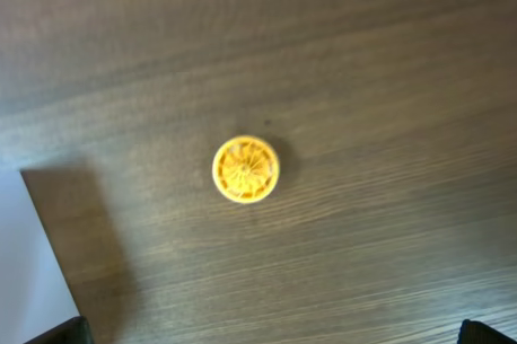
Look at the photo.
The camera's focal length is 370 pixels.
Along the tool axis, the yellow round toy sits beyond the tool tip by 0.20 m.
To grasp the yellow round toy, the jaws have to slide left.
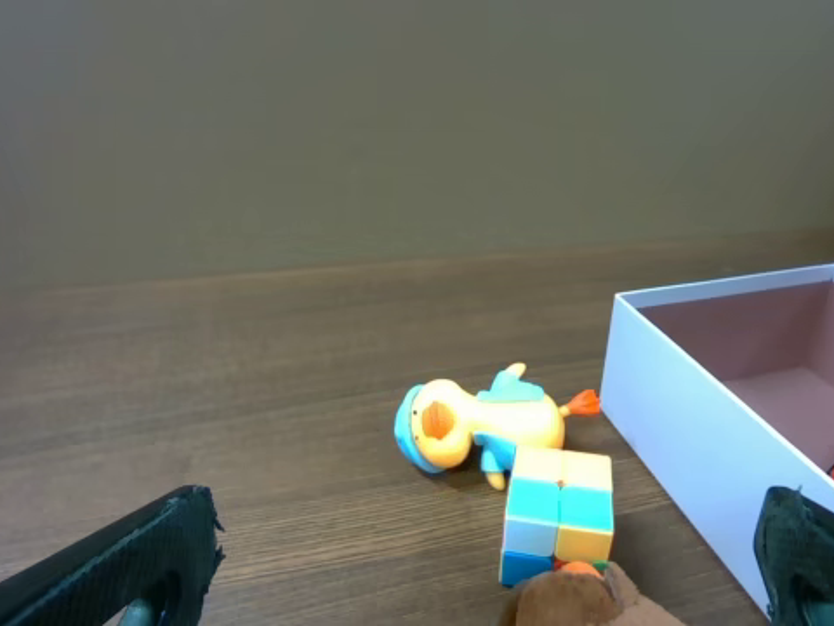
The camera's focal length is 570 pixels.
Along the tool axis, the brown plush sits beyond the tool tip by 0.07 m.
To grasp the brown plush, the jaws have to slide right.
